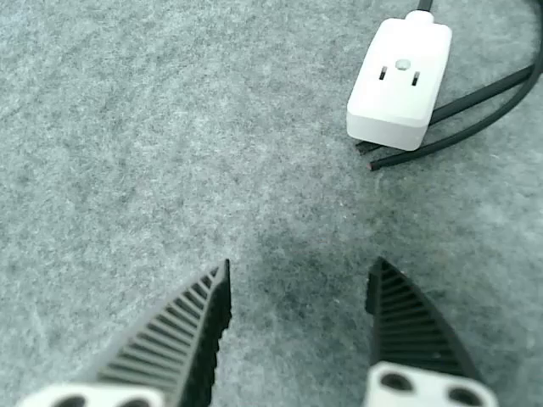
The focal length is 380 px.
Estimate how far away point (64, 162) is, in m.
0.180
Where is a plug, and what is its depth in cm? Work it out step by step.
Pixel: (393, 97)
Edges: (362, 66), (438, 89)
Apparent size = √((438 - 362)² + (89 - 66)²) = 79 px
Real size ≈ 2.8 cm
Depth = focal length × real size / apparent size = 380 × 2.8 / 79 = 13.5 cm
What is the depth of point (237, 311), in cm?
14.9
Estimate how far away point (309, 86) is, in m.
0.171
